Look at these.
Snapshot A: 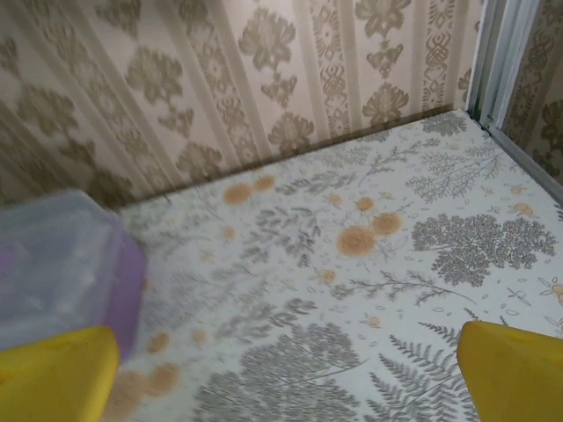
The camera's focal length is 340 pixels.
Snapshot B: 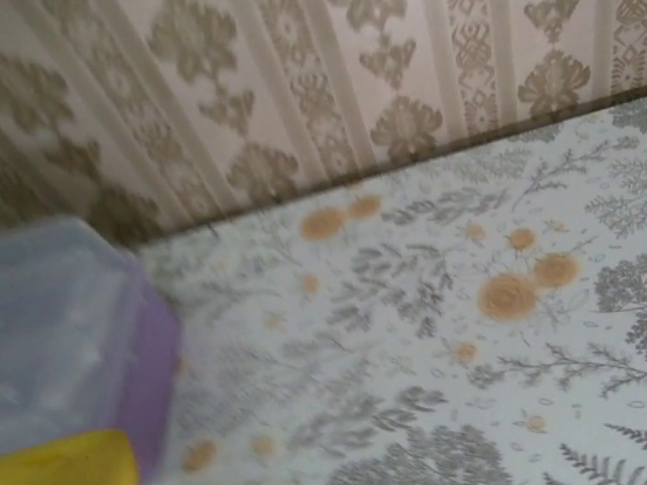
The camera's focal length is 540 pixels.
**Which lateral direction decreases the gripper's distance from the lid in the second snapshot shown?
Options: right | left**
left

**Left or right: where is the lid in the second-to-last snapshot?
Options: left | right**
left

